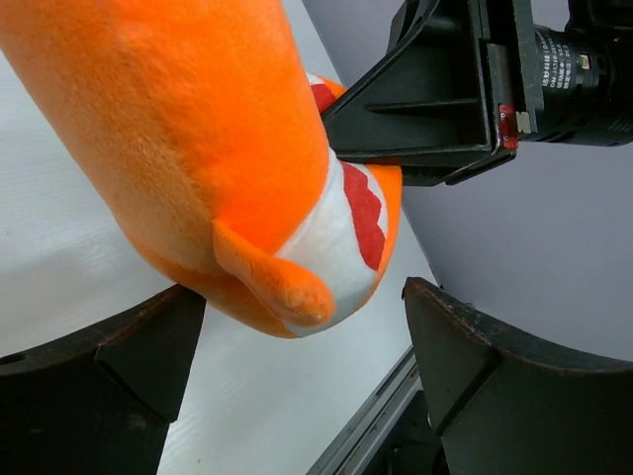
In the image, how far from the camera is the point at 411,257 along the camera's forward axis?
1.856 feet

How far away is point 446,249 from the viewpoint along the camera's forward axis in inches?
24.60

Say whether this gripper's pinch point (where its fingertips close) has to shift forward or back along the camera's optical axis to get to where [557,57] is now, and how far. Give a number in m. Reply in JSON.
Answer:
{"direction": "forward", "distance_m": 0.028}

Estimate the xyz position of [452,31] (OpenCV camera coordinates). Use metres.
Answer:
(0.058, -0.093, 0.168)

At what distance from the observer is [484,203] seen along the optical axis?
1.854ft

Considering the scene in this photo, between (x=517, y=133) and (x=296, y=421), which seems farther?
(x=296, y=421)

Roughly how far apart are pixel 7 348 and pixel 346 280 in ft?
0.77

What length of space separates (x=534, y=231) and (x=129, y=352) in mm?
564

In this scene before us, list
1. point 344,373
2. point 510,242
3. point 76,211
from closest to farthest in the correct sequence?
point 76,211
point 344,373
point 510,242

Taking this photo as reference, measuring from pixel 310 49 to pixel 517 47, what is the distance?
43.9 cm

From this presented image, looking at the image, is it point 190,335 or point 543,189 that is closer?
point 190,335

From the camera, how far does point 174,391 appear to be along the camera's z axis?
12.6 cm

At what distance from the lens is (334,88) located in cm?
16.6

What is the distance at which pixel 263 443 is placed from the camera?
327 millimetres

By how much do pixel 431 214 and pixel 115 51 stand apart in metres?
0.59

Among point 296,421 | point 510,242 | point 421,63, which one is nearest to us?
point 421,63

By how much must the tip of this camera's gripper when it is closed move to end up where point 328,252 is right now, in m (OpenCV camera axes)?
(0.009, -0.013, -0.038)

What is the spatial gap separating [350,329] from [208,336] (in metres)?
0.17

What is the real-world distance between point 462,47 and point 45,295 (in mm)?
284

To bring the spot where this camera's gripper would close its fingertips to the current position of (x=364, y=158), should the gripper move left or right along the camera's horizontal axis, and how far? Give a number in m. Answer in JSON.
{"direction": "right", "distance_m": 0.024}

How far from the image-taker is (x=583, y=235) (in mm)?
501

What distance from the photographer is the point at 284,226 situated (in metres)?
0.10

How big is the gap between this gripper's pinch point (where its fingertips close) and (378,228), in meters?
0.04

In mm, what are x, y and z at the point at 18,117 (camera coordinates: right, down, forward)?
(-213, -89, 272)

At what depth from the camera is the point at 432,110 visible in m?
0.17

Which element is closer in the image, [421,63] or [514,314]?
[421,63]

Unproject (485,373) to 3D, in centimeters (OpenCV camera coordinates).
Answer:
(3.7, 2.9, 8.5)
